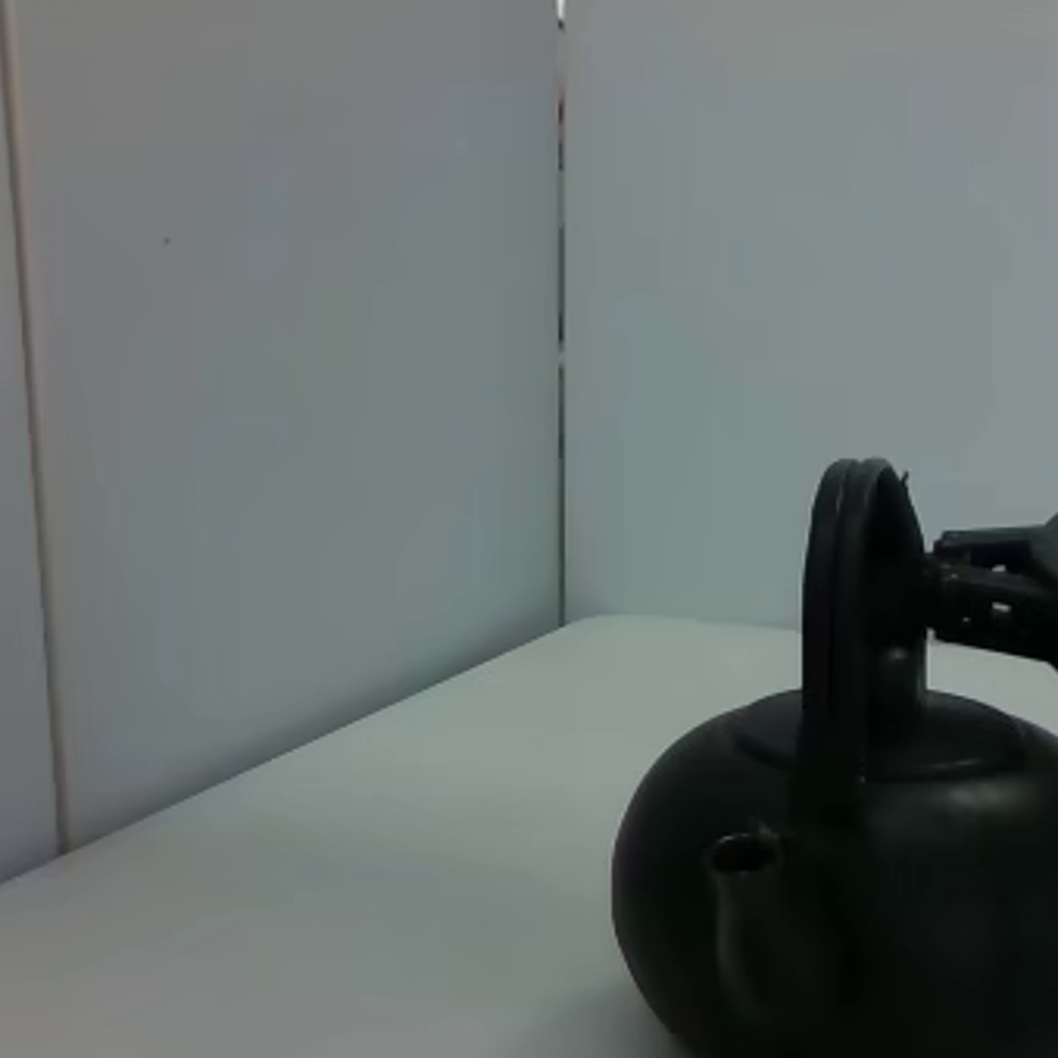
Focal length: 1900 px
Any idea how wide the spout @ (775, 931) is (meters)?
0.025 meters
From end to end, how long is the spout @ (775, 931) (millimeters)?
43 millimeters end to end.
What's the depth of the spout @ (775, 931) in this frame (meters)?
0.426 meters or so.
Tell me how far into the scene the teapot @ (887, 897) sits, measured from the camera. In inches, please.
Around 16.7 inches.
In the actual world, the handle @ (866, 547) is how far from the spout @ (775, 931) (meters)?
approx 0.092 meters
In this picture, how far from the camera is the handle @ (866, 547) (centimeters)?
Depth: 44.5 centimeters.
